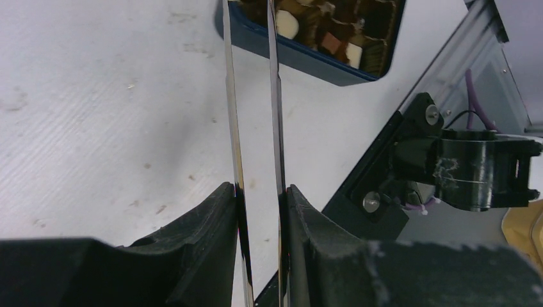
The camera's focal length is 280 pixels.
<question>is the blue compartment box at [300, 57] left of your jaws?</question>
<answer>No.</answer>
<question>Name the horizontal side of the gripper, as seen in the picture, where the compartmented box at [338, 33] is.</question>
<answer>right</answer>
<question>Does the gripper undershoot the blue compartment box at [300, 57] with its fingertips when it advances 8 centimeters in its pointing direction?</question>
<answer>Yes.</answer>
